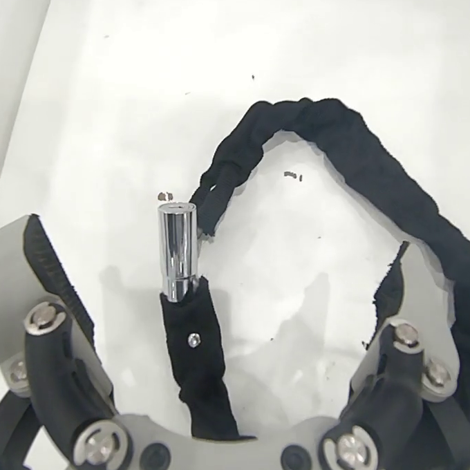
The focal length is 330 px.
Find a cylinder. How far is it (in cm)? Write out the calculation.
Location: (178, 218)
Endpoints: (177, 202), (180, 300)
Size in pixels = sqrt((180 - 177)**2 + (300 - 202)**2) = 98 px
Real size ~ 4.8 cm
Depth = focal length * real size / size in pixels = 330 * 4.8 / 98 = 16.2 cm
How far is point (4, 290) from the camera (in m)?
0.088
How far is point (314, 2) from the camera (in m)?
0.249
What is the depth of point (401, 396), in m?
0.072
